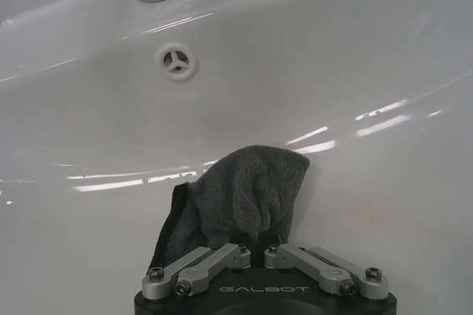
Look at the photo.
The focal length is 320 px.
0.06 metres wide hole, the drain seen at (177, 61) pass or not Yes
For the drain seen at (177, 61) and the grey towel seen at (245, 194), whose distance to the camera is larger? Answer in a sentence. That would be the drain.
